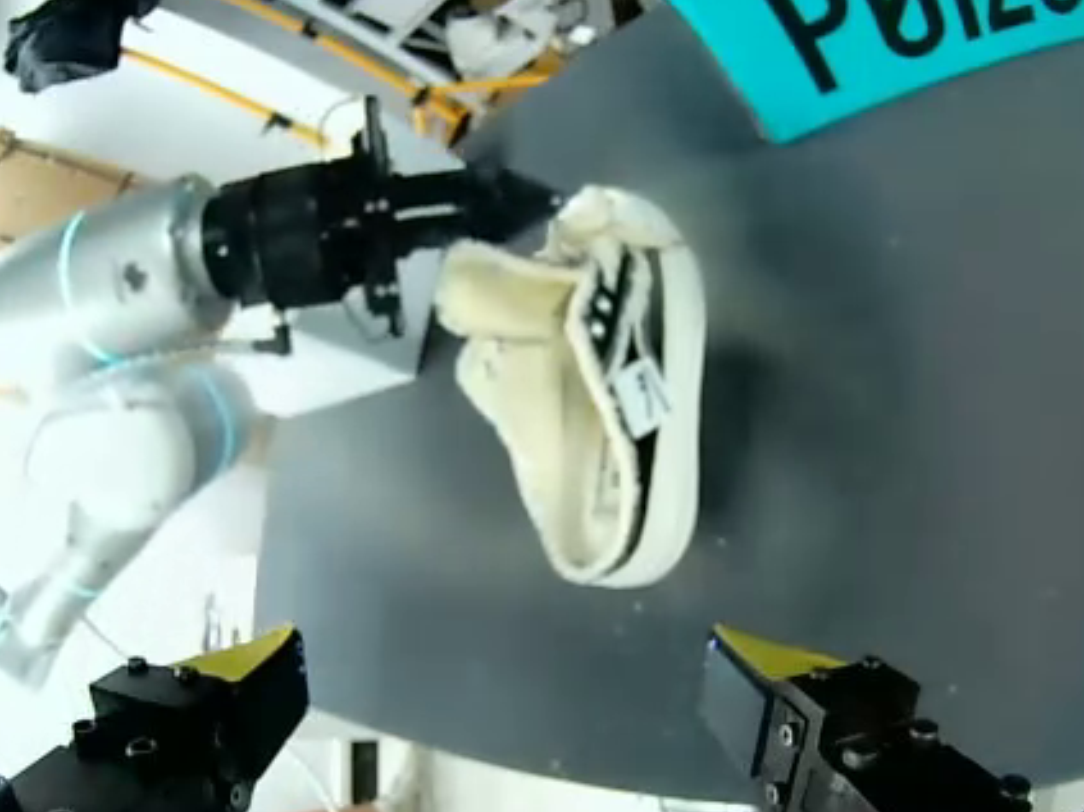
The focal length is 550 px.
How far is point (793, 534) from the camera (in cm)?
24.0
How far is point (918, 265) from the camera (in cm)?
21.2
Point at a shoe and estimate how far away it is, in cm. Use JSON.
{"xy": [585, 352], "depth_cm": 24.1}
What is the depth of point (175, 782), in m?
0.06
